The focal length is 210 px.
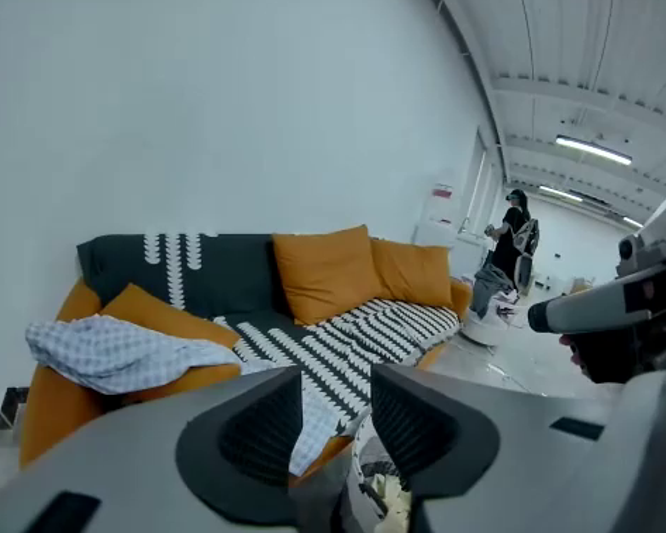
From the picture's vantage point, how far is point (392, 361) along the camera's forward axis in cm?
65.1

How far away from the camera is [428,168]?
1554 mm

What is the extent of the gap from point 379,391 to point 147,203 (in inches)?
29.77

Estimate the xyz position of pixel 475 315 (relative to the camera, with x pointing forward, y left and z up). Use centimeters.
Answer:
(140.6, -107.2, -37.3)

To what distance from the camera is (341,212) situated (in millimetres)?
1080

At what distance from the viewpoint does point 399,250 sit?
1157mm

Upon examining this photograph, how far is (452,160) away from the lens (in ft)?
5.985

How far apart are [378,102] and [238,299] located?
47.09 inches

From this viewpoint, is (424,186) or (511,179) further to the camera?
(511,179)

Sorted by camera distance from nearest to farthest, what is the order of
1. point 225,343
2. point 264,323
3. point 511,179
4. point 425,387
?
1. point 425,387
2. point 225,343
3. point 264,323
4. point 511,179

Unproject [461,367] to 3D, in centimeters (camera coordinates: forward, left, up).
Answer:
(119.7, -83.9, -66.9)

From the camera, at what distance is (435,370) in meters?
1.146

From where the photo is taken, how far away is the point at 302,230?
950 millimetres

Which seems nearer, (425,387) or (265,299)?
(425,387)

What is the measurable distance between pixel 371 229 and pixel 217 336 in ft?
3.436

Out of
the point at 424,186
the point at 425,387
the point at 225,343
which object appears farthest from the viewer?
the point at 424,186

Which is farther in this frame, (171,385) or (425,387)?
(171,385)

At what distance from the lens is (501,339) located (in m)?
1.390

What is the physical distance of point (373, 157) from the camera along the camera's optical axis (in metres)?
1.102

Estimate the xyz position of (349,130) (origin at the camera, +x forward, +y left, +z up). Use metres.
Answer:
(0.927, -0.079, 0.662)

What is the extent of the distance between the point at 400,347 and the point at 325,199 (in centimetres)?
72.2

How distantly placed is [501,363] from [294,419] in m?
1.876

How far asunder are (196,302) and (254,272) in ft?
0.743
